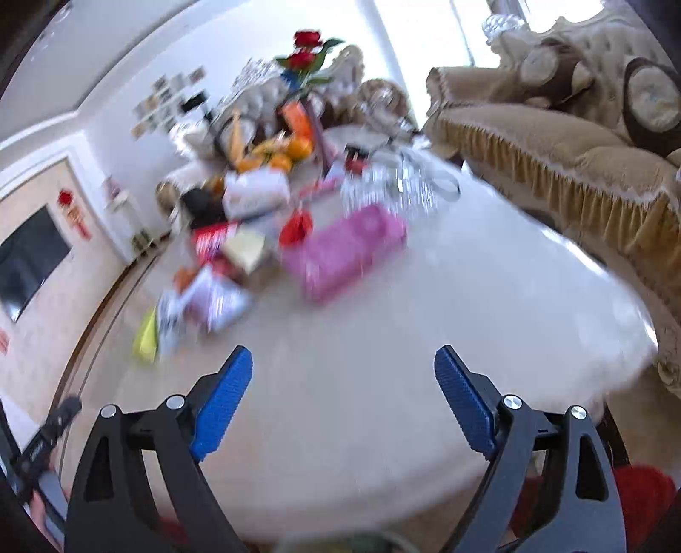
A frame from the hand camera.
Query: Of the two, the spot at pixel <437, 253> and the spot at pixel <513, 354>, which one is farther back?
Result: The spot at pixel <437, 253>.
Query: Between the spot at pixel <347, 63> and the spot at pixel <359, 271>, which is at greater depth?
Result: The spot at pixel <347, 63>.
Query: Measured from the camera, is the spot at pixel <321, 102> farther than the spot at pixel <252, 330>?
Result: Yes.
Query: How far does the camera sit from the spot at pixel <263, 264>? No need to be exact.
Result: 0.31 m.
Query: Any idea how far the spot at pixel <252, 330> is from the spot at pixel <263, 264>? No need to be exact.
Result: 0.09 m.
